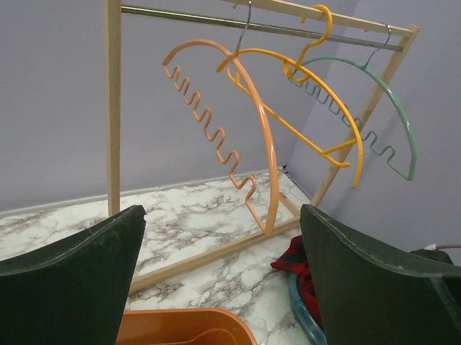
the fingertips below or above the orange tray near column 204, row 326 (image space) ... above
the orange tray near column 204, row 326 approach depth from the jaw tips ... 2.9 cm
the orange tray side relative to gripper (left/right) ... left
